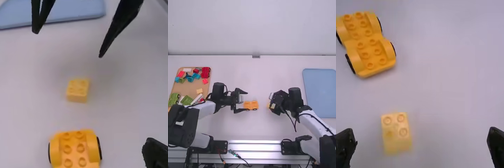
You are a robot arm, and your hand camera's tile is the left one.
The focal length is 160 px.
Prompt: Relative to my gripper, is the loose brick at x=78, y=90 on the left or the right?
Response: For the loose brick at x=78, y=90, it's right.

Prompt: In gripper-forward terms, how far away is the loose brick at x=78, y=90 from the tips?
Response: 0.15 meters ahead.

